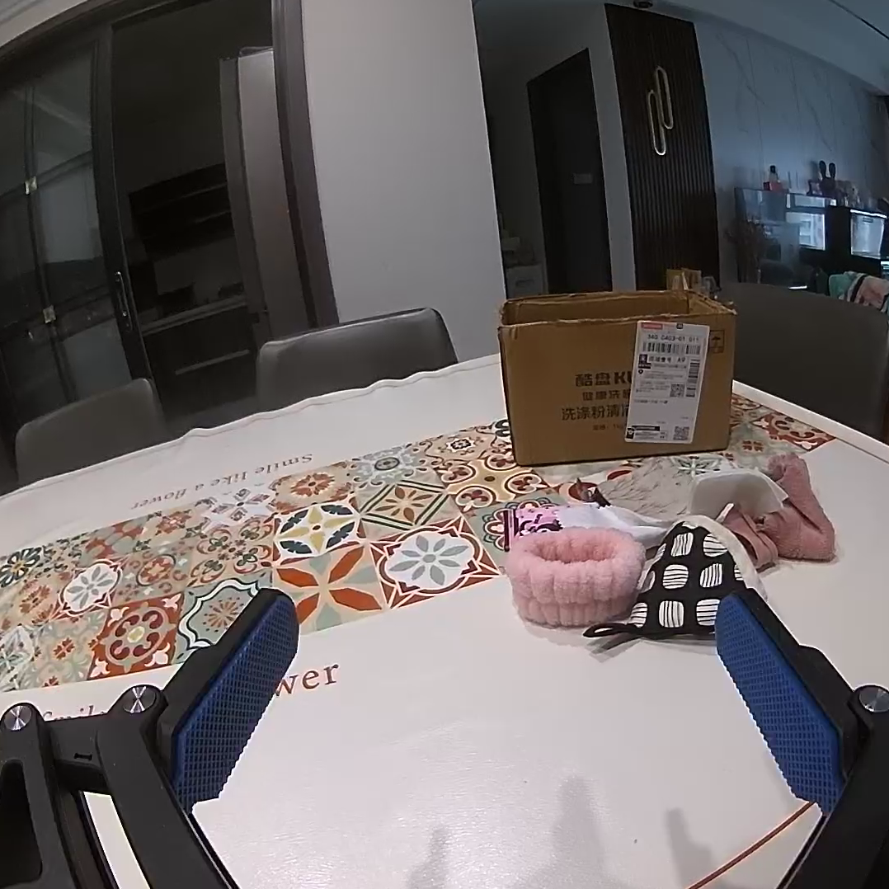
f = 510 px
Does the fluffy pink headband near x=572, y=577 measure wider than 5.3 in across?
no
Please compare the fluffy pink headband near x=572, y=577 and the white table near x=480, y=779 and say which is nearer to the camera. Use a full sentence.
Looking at the fluffy pink headband near x=572, y=577 and the white table near x=480, y=779, the camera sits closer to the white table.
